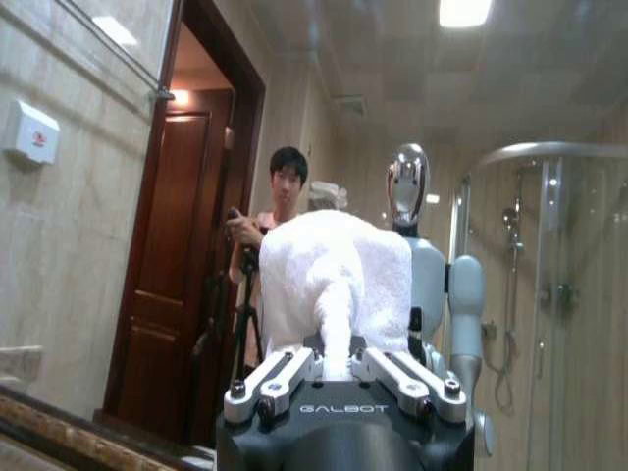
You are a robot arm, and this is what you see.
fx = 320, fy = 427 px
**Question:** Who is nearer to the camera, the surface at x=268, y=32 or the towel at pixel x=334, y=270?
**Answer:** the towel at pixel x=334, y=270

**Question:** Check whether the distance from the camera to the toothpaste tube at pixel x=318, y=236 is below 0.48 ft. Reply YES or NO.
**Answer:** This photo doesn't show any toothpaste tube.

